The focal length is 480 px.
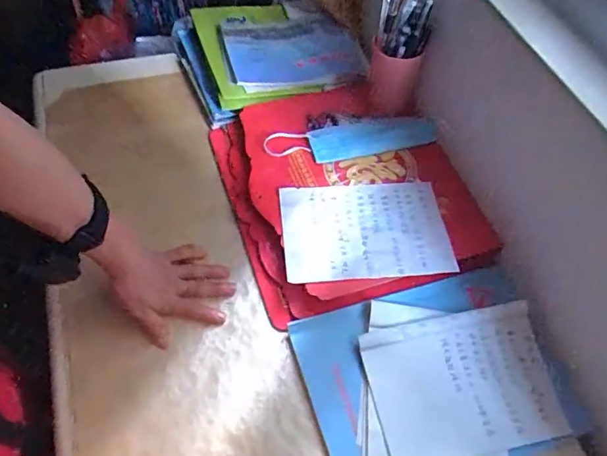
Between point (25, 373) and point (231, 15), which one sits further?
point (231, 15)

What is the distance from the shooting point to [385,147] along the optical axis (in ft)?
2.226

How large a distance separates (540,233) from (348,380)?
283mm

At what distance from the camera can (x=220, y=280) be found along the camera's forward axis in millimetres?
589

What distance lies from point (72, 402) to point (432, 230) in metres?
0.450

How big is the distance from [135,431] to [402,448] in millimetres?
272

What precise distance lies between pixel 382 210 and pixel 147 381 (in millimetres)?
345

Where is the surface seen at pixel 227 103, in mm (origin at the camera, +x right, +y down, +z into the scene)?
(-113, -186, 719)

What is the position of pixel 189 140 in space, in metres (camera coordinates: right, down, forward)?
(-0.177, -0.135, 0.750)

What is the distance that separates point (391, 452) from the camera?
1.600ft

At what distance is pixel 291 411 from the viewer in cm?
51.3

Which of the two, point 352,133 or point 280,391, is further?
point 352,133

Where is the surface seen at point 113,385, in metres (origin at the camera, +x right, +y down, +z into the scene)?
(-0.202, 0.167, 0.514)

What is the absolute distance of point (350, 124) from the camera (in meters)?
0.698

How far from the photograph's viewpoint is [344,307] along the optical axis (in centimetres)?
56.0

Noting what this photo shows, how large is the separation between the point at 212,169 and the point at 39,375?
34.9 cm

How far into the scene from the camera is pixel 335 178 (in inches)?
26.06

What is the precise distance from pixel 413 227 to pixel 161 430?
14.54 inches

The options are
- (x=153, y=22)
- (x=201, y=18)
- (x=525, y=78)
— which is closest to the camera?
(x=525, y=78)

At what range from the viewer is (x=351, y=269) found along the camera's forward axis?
0.574m

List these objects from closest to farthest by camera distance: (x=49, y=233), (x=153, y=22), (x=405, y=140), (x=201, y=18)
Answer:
1. (x=49, y=233)
2. (x=405, y=140)
3. (x=201, y=18)
4. (x=153, y=22)

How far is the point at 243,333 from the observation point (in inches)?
21.89
